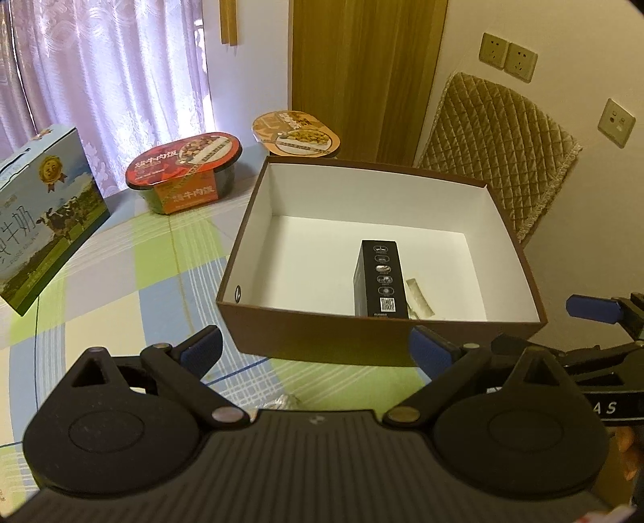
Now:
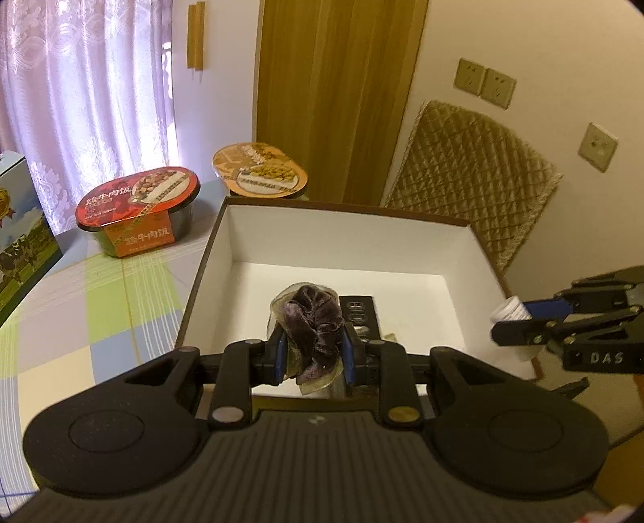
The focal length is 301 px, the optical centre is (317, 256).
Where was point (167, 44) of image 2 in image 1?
[199, 21]
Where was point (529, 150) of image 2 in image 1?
[550, 122]
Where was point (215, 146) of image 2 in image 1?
[253, 114]
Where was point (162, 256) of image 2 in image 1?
[207, 212]
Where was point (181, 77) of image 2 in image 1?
[215, 52]
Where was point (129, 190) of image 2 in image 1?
[176, 153]
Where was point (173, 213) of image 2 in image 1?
[218, 172]
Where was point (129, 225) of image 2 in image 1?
[177, 183]
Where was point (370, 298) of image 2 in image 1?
[394, 243]
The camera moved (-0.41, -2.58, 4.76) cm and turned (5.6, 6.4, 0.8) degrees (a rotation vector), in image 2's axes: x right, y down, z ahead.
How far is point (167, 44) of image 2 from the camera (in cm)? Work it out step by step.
In image 1: (199, 21)
Lens distortion: too large to triangulate
Depth by eye ≈ 90.6 cm
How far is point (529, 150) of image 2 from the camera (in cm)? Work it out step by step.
In image 1: (550, 122)
Lens distortion: too large to triangulate
Depth by eye ≈ 53.6 cm
